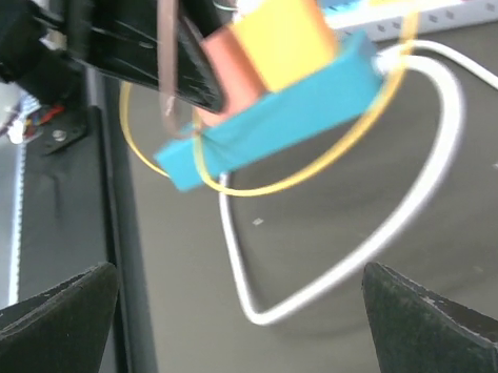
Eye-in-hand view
1. Would a 30 centimeters advance along the gripper axis leave the fingertips short of the level of the yellow plug?
No
2. As seen in the frame, on which horizontal side of the yellow plug are the fingertips?
Left
